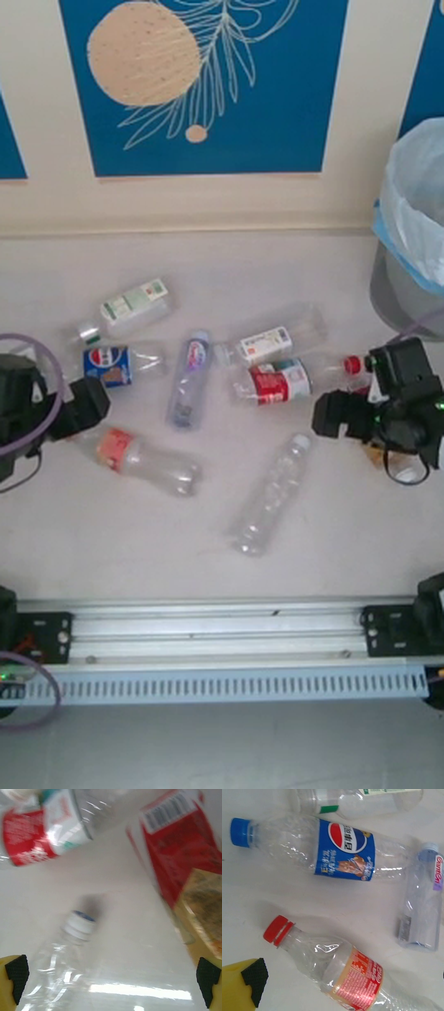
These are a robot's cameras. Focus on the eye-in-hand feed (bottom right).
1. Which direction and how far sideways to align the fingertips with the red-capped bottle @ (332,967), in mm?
21 to the left
